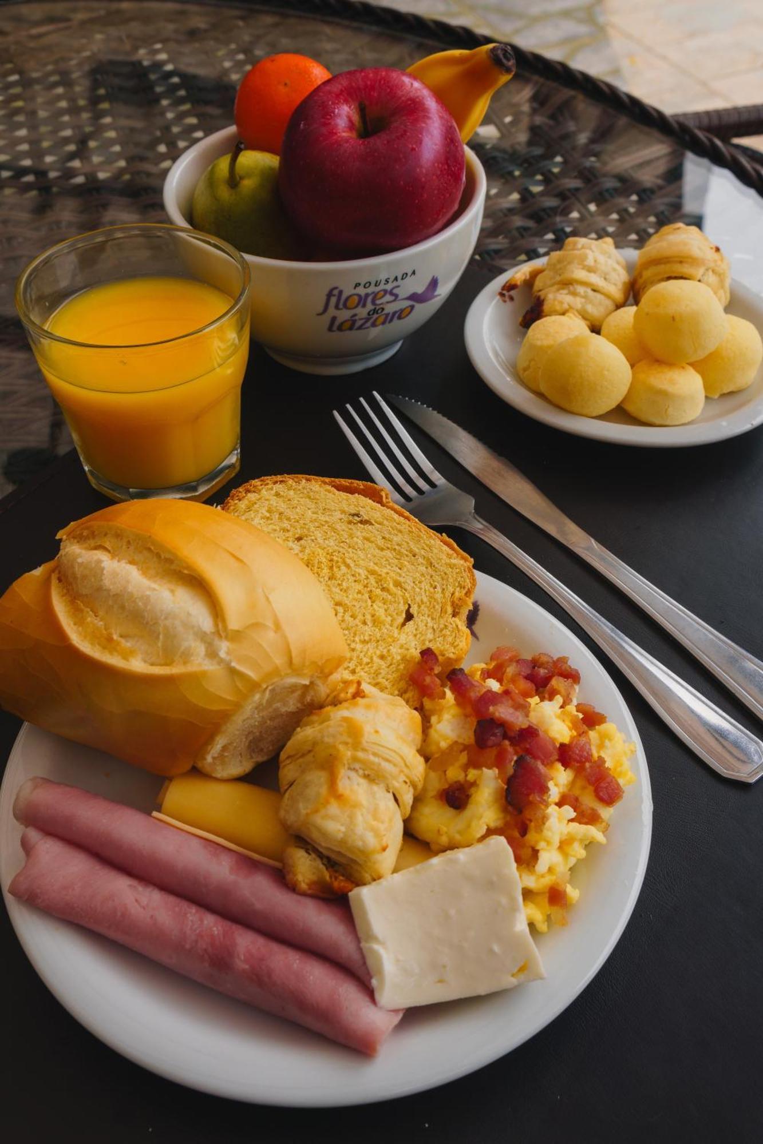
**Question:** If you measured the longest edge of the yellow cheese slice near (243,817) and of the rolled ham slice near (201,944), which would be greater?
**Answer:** The larger object between the yellow cheese slice near (243,817) and the rolled ham slice near (201,944) turns out to be the rolled ham slice.

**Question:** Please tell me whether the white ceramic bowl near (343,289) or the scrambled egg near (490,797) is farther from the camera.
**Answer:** Of the two, the white ceramic bowl near (343,289) and the scrambled egg near (490,797), the farther is the white ceramic bowl.

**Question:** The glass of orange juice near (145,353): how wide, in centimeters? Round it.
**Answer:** The glass of orange juice near (145,353) is approximately 8 centimeters in width.

